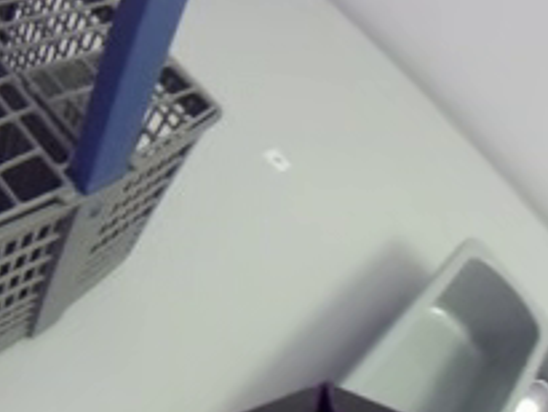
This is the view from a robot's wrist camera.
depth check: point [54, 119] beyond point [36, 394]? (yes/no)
No.
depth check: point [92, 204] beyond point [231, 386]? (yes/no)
No.
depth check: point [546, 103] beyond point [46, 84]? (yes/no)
Yes.
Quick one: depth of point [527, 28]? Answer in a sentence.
The camera is 0.559 metres from point [527, 28].
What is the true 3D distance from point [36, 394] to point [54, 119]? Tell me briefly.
roughly 0.134 metres
